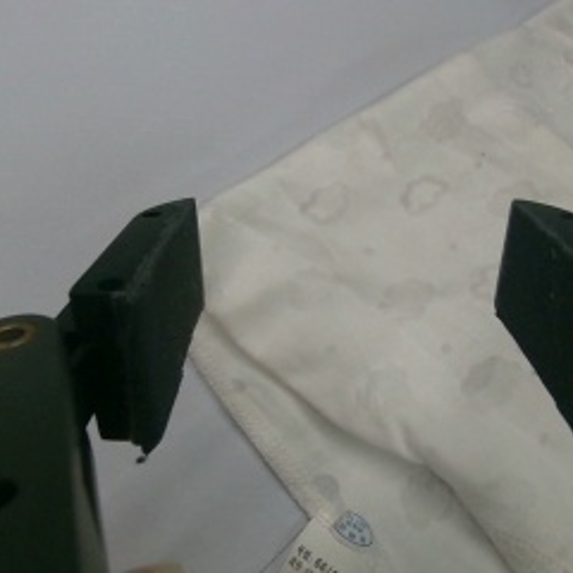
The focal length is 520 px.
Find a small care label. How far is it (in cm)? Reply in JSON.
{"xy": [330, 550], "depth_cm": 14.2}
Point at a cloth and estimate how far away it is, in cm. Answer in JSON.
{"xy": [361, 364], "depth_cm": 16.4}
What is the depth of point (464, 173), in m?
0.207
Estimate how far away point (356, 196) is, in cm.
19.3
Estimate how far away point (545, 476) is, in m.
0.158
